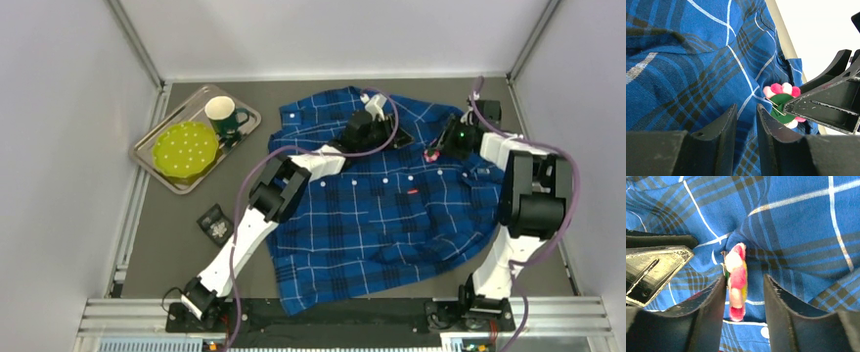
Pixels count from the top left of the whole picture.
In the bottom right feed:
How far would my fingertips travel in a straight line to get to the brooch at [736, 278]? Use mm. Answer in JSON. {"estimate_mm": 17}
